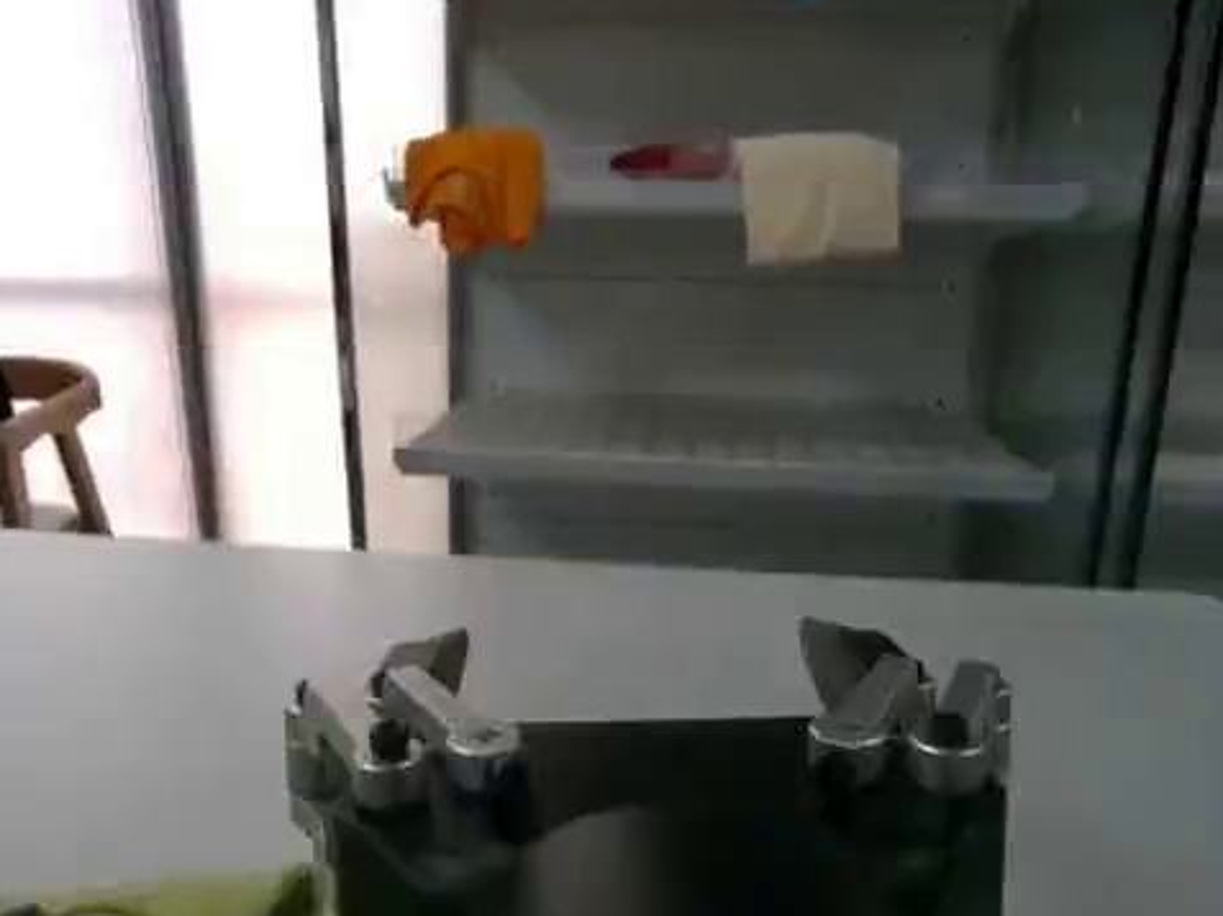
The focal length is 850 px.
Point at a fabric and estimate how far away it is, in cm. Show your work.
Position in the image: (819, 178)
Opposite edges: (744, 198), (898, 198)
Span in pixels = 898 - 744 = 154 px
Real span ≈ 18.9 cm
Depth = focal length × real span / span in pixels = 850 × 18.9 / 154 = 104.3 cm
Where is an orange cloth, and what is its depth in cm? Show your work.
Position in the image: (470, 168)
Opposite edges: (408, 191), (542, 191)
Span in pixels = 542 - 408 = 134 px
Real span ≈ 17.9 cm
Depth = focal length × real span / span in pixels = 850 × 17.9 / 134 = 113.5 cm
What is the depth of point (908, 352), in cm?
144.7
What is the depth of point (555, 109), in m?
1.447
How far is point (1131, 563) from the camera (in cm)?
101.9
